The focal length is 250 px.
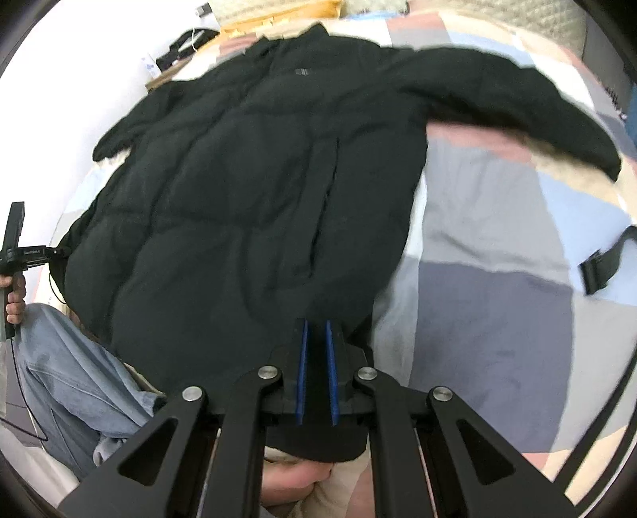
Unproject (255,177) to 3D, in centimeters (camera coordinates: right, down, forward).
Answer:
(-5.8, -8.3, 22.3)

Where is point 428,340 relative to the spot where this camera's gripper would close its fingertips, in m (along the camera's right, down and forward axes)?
(0.085, 0.022, 0.038)

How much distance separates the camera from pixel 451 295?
0.579ft

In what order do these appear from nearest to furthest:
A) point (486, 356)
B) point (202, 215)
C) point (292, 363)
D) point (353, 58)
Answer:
point (292, 363) < point (486, 356) < point (202, 215) < point (353, 58)

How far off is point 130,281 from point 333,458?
0.27 metres

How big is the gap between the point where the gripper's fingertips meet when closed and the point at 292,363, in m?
0.05

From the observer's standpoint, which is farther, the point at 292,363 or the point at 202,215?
the point at 202,215

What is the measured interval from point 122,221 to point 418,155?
37.4cm

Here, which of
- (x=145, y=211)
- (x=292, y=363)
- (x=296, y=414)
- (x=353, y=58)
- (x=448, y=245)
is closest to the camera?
(x=296, y=414)

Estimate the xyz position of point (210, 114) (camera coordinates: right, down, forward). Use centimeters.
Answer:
(-16.7, -23.9, 31.5)

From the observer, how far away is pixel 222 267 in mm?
206

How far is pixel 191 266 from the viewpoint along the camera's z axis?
0.21 meters

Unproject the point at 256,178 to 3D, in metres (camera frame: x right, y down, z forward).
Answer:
(-0.057, -0.082, 0.222)

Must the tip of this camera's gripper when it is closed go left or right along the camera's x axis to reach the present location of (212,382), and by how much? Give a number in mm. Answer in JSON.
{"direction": "left", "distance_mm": 85}

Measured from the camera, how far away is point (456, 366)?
0.510 feet

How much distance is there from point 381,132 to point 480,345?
212 mm

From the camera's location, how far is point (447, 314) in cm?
17.2

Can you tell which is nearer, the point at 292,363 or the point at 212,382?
the point at 292,363

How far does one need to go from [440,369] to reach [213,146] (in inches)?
13.20

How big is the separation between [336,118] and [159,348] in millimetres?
298

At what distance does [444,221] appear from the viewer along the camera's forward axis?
0.652 ft

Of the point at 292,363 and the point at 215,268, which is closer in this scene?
the point at 292,363

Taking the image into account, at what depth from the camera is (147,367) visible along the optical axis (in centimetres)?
18.7

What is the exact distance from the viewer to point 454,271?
7.21 inches

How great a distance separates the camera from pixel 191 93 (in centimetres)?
41.8

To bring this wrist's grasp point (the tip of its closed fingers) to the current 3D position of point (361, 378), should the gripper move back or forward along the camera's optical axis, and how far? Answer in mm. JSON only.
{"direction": "back", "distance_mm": 54}

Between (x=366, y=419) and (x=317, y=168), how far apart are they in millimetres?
201
